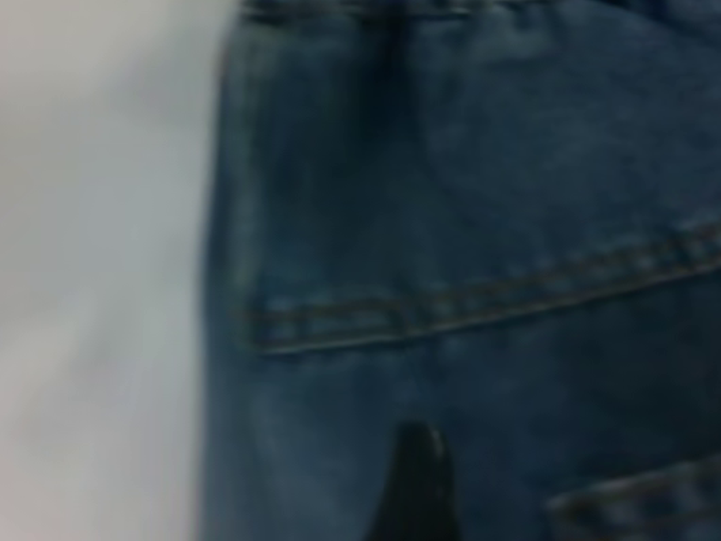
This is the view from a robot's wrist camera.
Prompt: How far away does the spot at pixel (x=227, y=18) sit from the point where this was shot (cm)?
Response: About 26 cm

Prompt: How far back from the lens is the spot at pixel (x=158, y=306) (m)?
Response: About 0.25 m

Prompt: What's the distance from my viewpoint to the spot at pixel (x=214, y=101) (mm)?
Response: About 256 mm

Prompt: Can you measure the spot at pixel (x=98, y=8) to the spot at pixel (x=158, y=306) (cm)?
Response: About 11 cm

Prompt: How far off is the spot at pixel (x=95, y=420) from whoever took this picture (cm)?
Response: About 25 cm

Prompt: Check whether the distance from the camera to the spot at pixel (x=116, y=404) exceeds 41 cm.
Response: No

